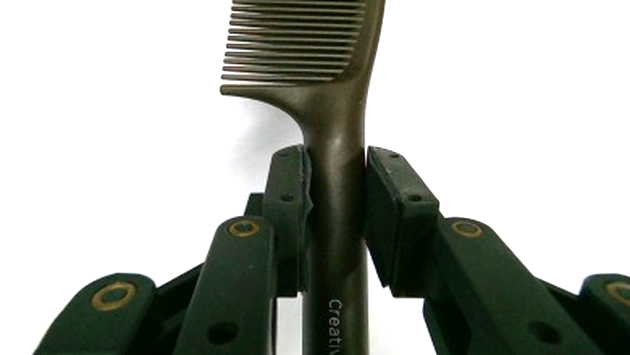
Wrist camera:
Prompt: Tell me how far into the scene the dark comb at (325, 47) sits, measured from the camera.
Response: about 96 millimeters

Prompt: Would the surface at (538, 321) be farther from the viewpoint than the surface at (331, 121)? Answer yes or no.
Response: no

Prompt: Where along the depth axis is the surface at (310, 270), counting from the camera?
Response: about 91 millimeters

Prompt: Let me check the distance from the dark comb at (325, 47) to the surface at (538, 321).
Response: about 79 millimeters

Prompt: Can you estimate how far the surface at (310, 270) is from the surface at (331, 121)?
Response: about 40 millimeters

